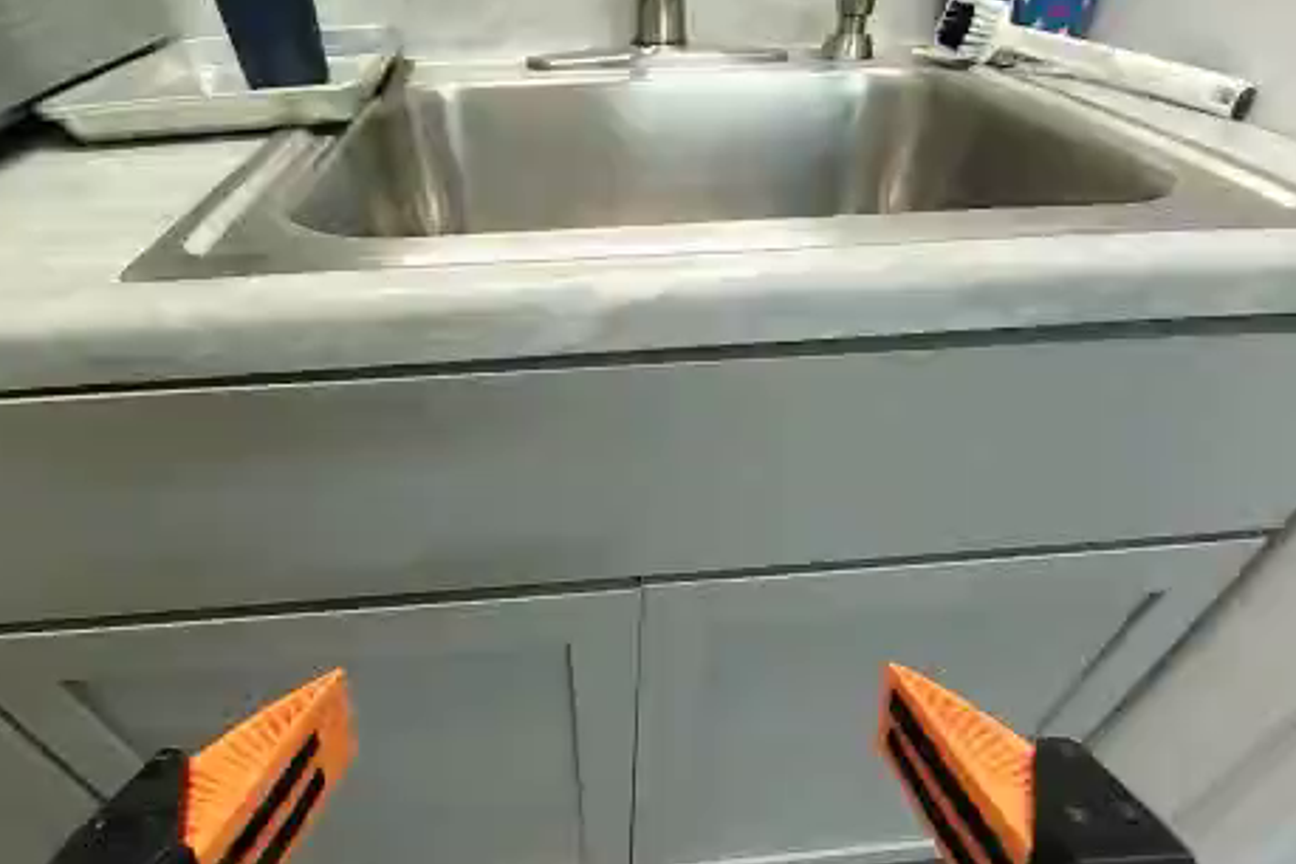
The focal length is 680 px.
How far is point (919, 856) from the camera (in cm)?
82.2
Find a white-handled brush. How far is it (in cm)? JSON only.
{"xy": [975, 29], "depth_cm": 61.1}
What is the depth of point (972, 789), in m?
0.134
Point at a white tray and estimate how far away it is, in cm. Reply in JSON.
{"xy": [204, 97], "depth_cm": 46.5}
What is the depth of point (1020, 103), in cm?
54.0
